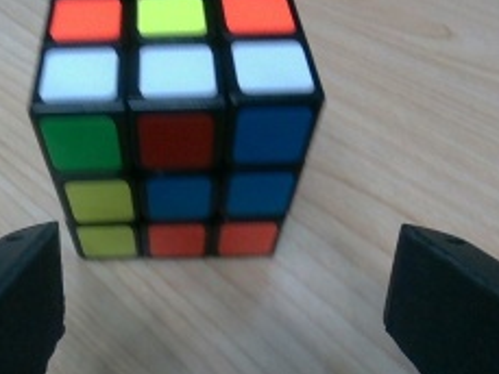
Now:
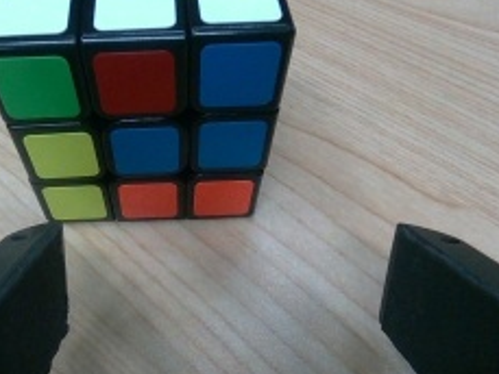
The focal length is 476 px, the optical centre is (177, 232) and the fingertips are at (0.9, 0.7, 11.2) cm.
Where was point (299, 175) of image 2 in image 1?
[317, 215]
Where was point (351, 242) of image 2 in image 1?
[367, 281]
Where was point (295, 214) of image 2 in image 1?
[313, 253]
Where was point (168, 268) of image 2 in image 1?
[193, 304]
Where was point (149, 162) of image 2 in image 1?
[181, 208]
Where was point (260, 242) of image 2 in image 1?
[281, 281]
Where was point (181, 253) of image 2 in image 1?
[206, 290]
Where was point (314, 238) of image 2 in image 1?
[332, 276]
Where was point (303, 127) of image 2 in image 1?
[321, 167]
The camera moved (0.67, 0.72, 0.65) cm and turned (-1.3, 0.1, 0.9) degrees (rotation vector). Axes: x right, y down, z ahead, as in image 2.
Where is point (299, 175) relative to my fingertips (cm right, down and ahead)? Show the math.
Same point in image 1: (317, 215)
Lens distortion: small
With the camera's turn undone = (317, 215) rotated by (1.3, -0.1, -0.9) degrees = (316, 202)
Shift in y = 202 - 175 = 27 px
Pixels from centre = 202 - 232 = -30 px
Depth = (focal length * move down - pixels from centre * move ahead) / shift = (476 * 0.72 - (-30) * 0.65) / 27 = (342.72 - (-19.5)) / 27 = 362.22 / 27 = 13.4 cm
Right of the camera = (x - centre x) * depth / focal length = (299 - 177) * 13.4 / 476 = 3.4 cm
Down from the camera = (y - centre y) * depth / focal length = (175 - 232) * 13.4 / 476 = -1.6 cm
From the fingertips = (right, down, depth) - fingertips = (3.4, -1.6, 13.4) - (0.9, 0.7, 11.2) = (2.5, -2.3, 2.2) cm
Between the fingers? no
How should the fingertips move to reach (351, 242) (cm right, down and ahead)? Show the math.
Same point in image 1: (367, 281)
Lens distortion: small
With the camera's turn undone = (367, 281) rotated by (1.3, -0.1, -0.9) degrees = (366, 267)
Shift in y = 267 - 242 = 25 px
Pixels from centre = 267 - 232 = 35 px
Depth = (focal length * move down - pixels from centre * move ahead) / shift = (476 * 0.72 - 35 * 0.65) / 25 = (342.72 - 22.75) / 25 = 319.97 / 25 = 12.8 cm
Right of the camera = (x - centre x) * depth / focal length = (351 - 177) * 12.8 / 476 = 4.7 cm
Down from the camera = (y - centre y) * depth / focal length = (242 - 232) * 12.8 / 476 = 0.3 cm
From the fingertips = (right, down, depth) - fingertips = (4.7, 0.3, 12.8) - (0.9, 0.7, 11.2) = (3.8, -0.4, 1.6) cm
Between the fingers? no
